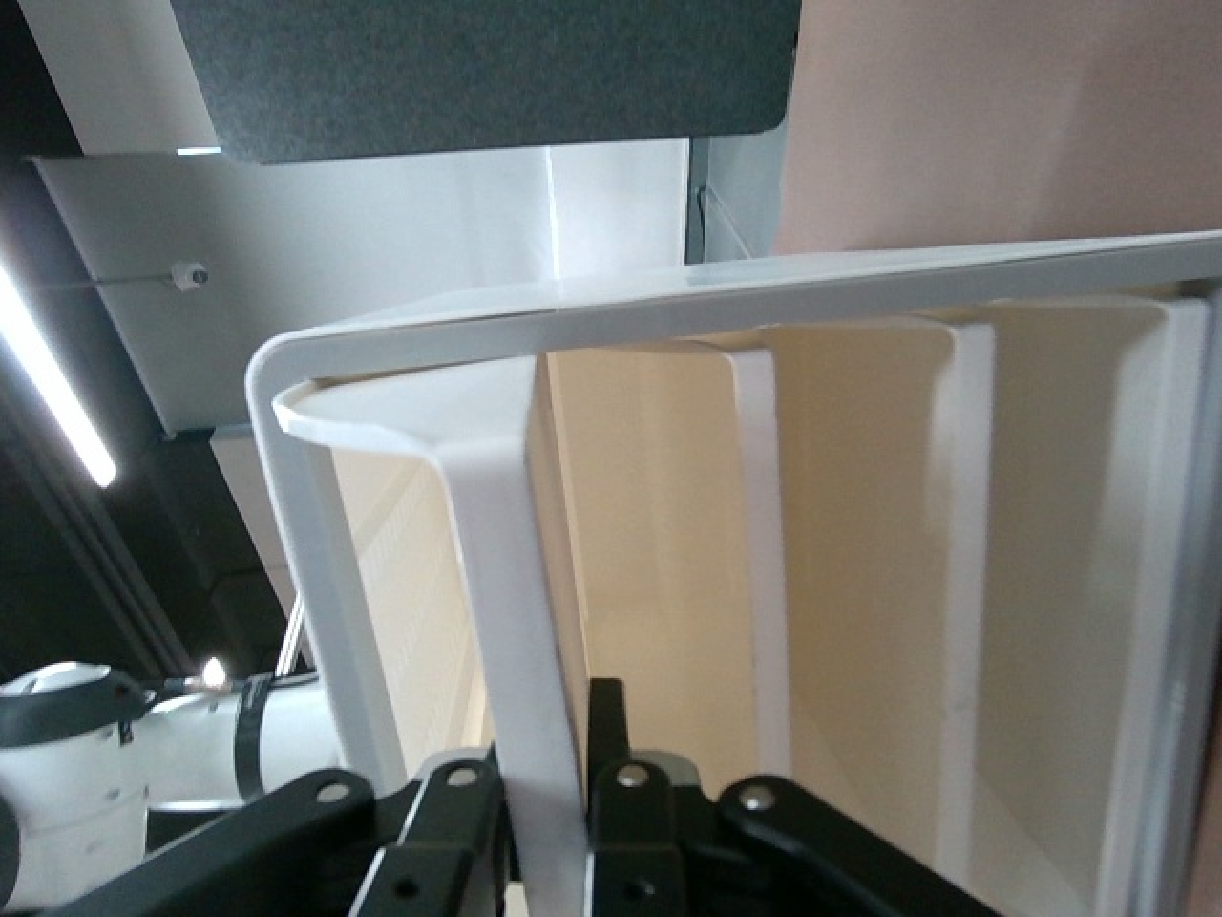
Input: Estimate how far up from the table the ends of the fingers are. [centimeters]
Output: Approximately 22.1 cm.
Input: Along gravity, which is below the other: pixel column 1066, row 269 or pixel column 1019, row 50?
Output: Pixel column 1019, row 50.
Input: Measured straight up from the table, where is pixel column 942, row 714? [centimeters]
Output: Approximately 9.0 cm.
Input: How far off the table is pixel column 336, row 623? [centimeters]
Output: Approximately 28.6 cm.
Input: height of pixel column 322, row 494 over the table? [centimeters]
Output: Approximately 28.5 cm.
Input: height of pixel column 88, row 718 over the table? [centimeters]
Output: Approximately 50.8 cm.
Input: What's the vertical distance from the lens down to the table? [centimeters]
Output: Approximately 21.9 cm.
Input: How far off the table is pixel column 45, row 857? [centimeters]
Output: Approximately 52.3 cm.
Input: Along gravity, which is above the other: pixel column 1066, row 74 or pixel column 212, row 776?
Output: Pixel column 212, row 776.
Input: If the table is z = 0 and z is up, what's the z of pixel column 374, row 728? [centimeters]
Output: Approximately 28.1 cm.
